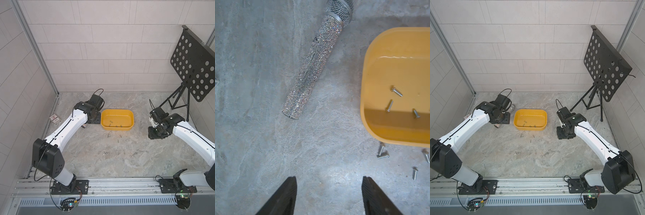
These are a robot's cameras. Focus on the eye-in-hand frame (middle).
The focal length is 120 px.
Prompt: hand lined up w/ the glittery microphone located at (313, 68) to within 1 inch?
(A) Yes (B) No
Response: (B)

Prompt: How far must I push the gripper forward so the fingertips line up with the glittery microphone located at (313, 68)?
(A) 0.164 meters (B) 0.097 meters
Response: (A)

